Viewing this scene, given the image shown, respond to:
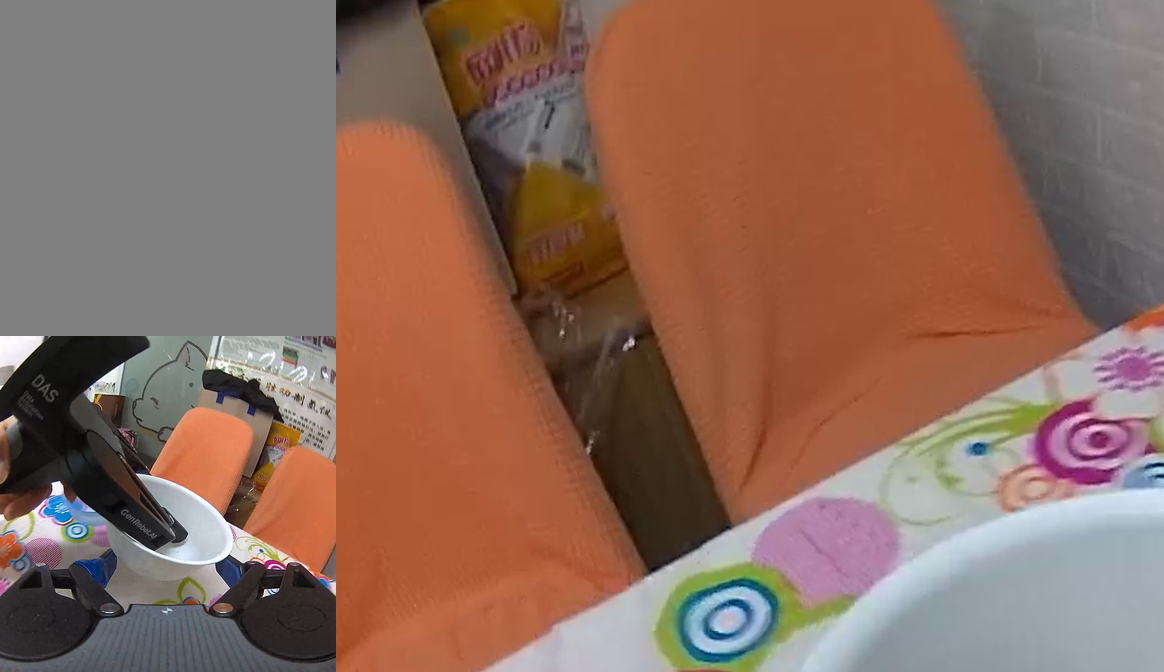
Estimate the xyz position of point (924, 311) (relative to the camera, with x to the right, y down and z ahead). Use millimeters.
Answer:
(157, -24, 813)

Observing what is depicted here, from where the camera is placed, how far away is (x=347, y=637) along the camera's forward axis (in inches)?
26.73

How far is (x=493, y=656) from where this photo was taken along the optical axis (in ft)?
2.099

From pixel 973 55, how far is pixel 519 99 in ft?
1.712

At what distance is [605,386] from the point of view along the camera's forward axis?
0.932 metres

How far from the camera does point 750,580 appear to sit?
32.0cm

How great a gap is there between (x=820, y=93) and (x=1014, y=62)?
0.314 meters

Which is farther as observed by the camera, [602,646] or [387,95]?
[387,95]

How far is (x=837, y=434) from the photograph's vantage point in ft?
2.462

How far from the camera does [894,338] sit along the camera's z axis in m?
0.812

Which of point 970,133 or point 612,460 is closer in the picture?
point 970,133

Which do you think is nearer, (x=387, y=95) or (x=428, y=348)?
(x=428, y=348)

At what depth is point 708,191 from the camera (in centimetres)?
72.9

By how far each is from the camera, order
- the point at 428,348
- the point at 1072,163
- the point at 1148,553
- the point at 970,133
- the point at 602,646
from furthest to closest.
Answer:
1. the point at 1072,163
2. the point at 970,133
3. the point at 428,348
4. the point at 602,646
5. the point at 1148,553

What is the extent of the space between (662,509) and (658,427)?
9.4 cm

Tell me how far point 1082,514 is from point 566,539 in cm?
59.8

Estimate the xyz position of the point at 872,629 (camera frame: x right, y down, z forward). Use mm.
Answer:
(16, 40, 118)

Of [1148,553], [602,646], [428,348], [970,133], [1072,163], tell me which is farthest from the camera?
[1072,163]

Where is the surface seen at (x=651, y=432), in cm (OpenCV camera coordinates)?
(-10.7, 10.0, 95.8)

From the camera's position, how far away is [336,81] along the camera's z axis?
32.59 inches

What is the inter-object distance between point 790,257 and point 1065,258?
408 millimetres

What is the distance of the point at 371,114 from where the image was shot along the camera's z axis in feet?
2.790

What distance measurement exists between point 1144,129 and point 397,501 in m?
0.735
